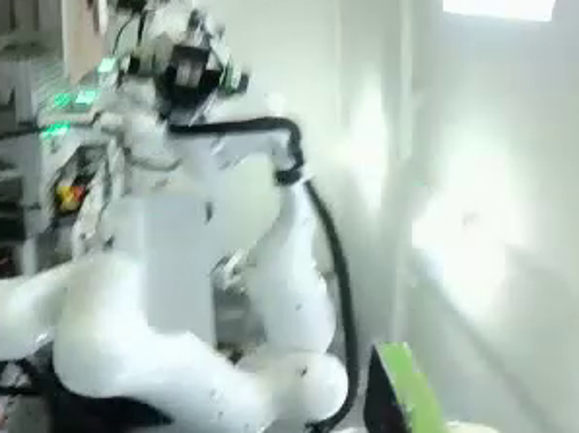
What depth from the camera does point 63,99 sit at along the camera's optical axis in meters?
2.61

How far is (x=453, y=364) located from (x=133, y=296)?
2813mm

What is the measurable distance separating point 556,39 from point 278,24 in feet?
7.82

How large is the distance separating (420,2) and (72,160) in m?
2.24

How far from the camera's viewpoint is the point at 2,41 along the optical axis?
2.52 metres

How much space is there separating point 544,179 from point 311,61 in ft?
7.73

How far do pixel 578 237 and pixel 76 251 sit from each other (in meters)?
1.90

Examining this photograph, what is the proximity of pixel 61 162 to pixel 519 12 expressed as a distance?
6.614 ft

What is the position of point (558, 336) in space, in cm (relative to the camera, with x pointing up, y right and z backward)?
(-49.0, 106.7, -263.1)

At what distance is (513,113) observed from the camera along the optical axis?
117.73 inches

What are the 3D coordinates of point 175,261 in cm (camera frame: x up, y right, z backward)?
(-18.8, -46.3, -286.7)

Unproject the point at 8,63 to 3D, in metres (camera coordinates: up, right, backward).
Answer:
(0.526, -0.973, -2.268)

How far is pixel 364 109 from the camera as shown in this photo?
15.589 feet

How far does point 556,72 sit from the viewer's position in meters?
2.65

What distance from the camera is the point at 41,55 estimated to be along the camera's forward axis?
244.1 centimetres

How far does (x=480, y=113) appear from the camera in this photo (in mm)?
3269

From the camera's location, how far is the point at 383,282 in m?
4.46

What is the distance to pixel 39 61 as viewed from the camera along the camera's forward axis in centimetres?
234.2
